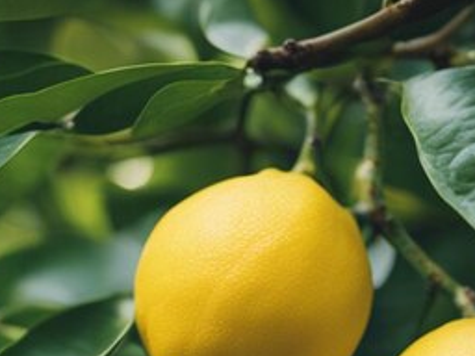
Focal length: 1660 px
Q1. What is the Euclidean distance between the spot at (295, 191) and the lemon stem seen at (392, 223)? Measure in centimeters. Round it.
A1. 5 centimeters

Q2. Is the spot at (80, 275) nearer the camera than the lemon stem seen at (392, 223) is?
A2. no

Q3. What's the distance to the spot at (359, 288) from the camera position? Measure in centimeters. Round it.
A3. 45 centimeters

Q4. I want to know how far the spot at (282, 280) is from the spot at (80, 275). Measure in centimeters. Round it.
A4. 20 centimeters

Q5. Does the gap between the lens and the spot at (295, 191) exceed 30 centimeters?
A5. yes

